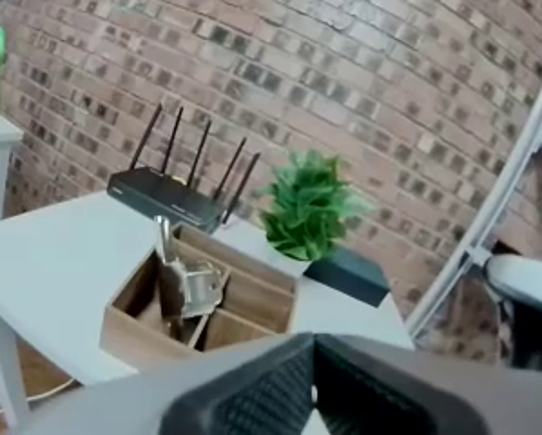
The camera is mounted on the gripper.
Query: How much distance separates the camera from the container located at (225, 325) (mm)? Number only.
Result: 310
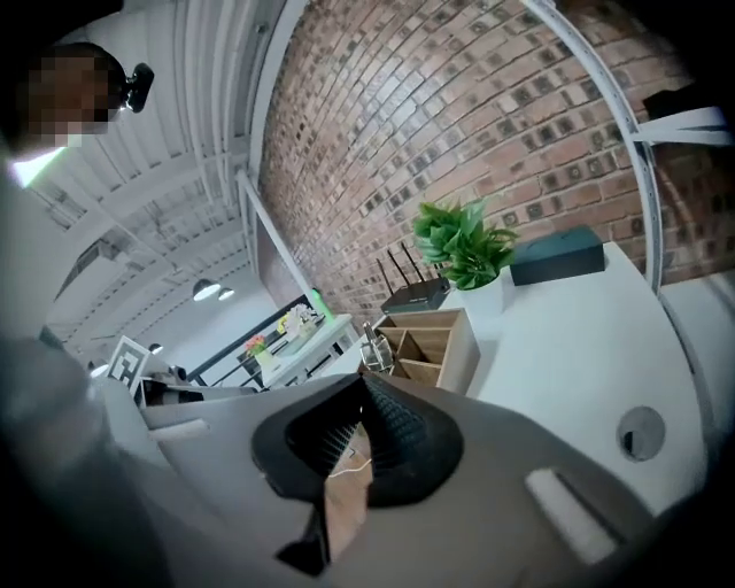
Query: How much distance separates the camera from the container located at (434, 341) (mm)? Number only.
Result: 276
